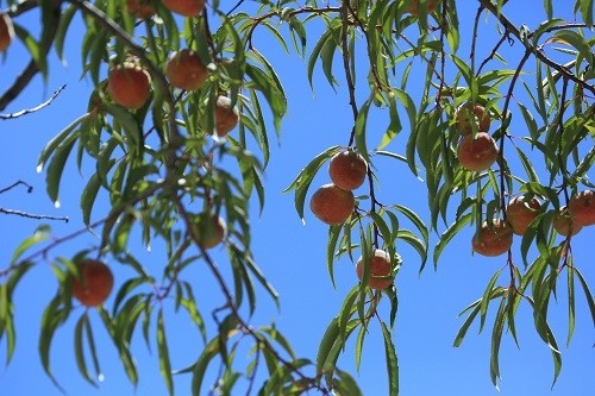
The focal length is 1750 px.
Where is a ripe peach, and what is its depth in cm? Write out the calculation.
Location: (92, 283)
Edge pixels: (87, 306), (96, 261)
Size in pixels = √((96 − 87)² + (306 − 261)²) = 46 px
True size ≈ 5.6 cm
Depth = focal length × true size / size in pixels = 1750 × 5.6 / 46 = 213.0 cm
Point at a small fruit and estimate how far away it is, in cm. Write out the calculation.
Location: (129, 85)
Edge pixels: (114, 67), (143, 105)
Size in pixels = √((143 − 114)² + (105 − 67)²) = 48 px
True size ≈ 6.6 cm
Depth = focal length × true size / size in pixels = 1750 × 6.6 / 48 = 240.6 cm
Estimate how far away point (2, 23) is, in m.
2.129
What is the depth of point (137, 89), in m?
2.421
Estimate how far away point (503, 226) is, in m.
2.950
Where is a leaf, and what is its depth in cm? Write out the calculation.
Location: (48, 333)
Edge pixels: (54, 384), (56, 294)
Size in pixels = √((56 − 54)² + (384 − 294)²) = 90 px
True size ≈ 11.1 cm
Depth = focal length × true size / size in pixels = 1750 × 11.1 / 90 = 215.8 cm
